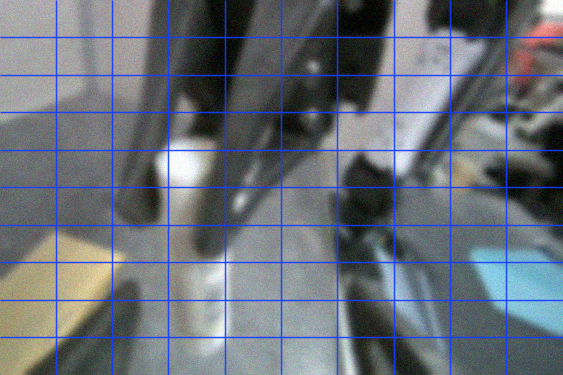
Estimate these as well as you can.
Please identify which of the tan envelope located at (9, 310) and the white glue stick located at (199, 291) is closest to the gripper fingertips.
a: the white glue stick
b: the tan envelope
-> a: the white glue stick
